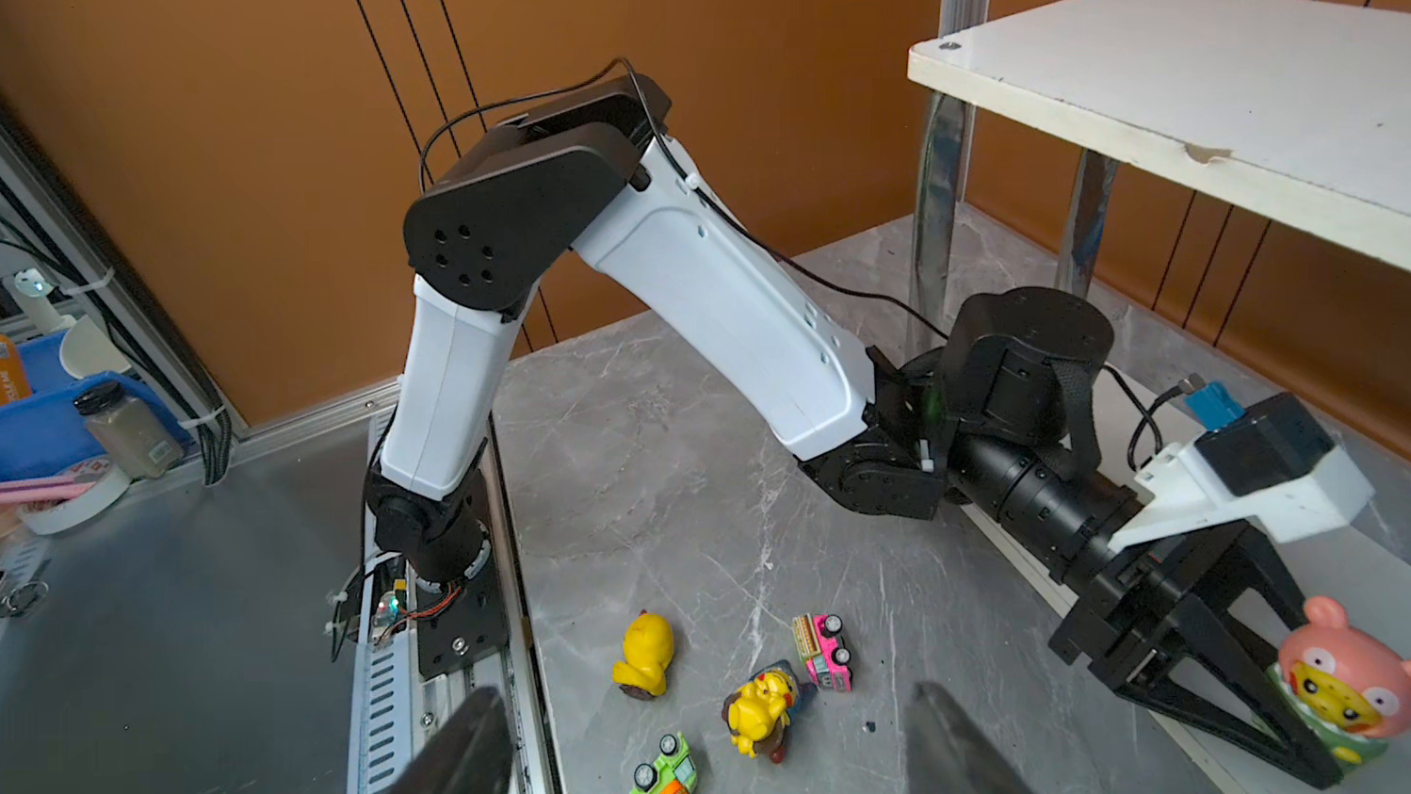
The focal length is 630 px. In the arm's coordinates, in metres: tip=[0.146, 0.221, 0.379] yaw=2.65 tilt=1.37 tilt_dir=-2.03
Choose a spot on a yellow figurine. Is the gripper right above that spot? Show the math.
Yellow figurine: pixel (647, 644)
Where the gripper would land: below the picture
Gap right in the picture ~ -0.083 m
Gap up in the picture ~ 0.197 m
Picture right, in the arm's axes = (cos(yaw), sin(yaw)) = (cos(2.65), sin(2.65)) = (-0.882, 0.472)
Picture up, in the arm's axes = (-sin(yaw), cos(yaw)) = (-0.472, -0.882)
Move = gap right * picture right + gap up * picture up = -0.083 * (-0.882, 0.472) + 0.197 * (-0.472, -0.882) = (-0.020, -0.213) m
New position = tip + move = (0.146, 0.221) + (-0.020, -0.213) = (0.126, 0.008) m
Distance to move = sqrt((-0.020)**2 + (-0.213)**2) = 0.214 m
Lined up (within 0.02 m)? 0.214 >= 0.02, so no
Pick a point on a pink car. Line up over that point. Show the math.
Pink car: pixel (823, 648)
Where the gripper would land: below the picture
Gap right in the picture ~ 0.044 m
Gap up in the picture ~ 0.189 m
Picture right, in the arm's axes = (cos(yaw), sin(yaw)) = (cos(2.65), sin(2.65)) = (-0.882, 0.472)
Picture up, in the arm's axes = (-sin(yaw), cos(yaw)) = (-0.472, -0.882)
Move = gap right * picture right + gap up * picture up = 0.044 * (-0.882, 0.472) + 0.189 * (-0.472, -0.882) = (-0.128, -0.146) m
New position = tip + move = (0.146, 0.221) + (-0.128, -0.146) = (0.018, 0.075) m
Distance to move = sqrt((-0.128)**2 + (-0.146)**2) = 0.194 m
Lined up to begin with (within 0.02 m)? 0.194 >= 0.02, so no
